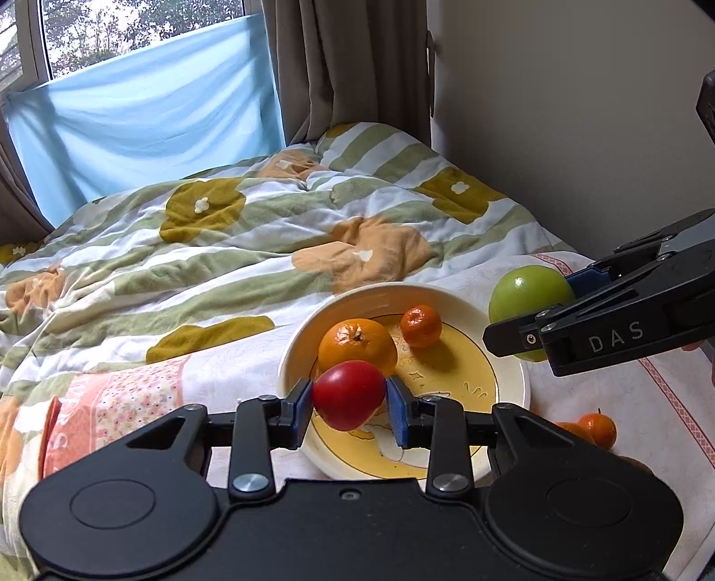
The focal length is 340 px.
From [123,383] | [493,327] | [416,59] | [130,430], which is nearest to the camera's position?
[493,327]

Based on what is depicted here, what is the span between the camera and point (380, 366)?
0.251 m

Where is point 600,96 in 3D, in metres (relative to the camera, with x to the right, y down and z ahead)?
(0.624, -0.508, 0.591)

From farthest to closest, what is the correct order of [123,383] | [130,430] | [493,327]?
[123,383] → [130,430] → [493,327]

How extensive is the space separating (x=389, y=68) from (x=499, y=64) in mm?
461

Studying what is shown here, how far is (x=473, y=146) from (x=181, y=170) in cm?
118.5

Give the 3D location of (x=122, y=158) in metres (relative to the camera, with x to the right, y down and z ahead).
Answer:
(-0.974, -0.570, 1.088)

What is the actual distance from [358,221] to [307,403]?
696 millimetres

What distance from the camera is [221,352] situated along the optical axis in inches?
13.03

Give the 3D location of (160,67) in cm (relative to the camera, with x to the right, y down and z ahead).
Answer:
(-76.3, -89.8, 94.9)

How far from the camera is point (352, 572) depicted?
0.038 meters

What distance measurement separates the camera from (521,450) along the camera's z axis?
0.069 meters

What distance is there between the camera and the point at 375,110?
1185mm

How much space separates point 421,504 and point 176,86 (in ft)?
4.919

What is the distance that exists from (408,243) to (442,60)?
928 millimetres

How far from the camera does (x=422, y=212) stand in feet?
2.572

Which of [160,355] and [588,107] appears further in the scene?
[588,107]

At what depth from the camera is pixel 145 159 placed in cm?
114.0

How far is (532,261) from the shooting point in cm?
40.8

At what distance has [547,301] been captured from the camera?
0.524ft

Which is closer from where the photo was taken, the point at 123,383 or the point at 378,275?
the point at 123,383

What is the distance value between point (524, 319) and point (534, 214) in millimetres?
1012

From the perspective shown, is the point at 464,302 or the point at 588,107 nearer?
the point at 464,302
